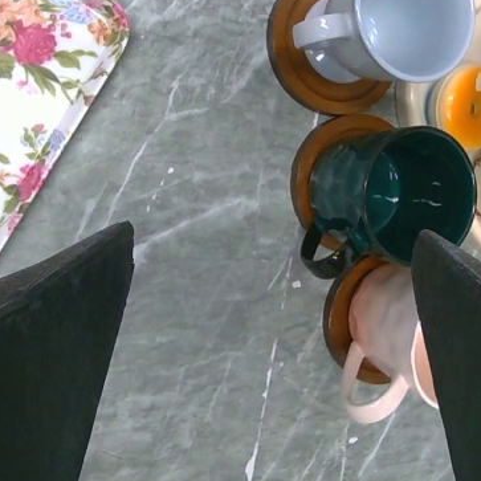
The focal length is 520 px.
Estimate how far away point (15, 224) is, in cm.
29.9
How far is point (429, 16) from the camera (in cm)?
33.6
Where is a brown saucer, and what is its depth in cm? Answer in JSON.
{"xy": [316, 93], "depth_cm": 38.2}
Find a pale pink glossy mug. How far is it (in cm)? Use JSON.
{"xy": [387, 333], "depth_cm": 34.5}
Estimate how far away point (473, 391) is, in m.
0.10
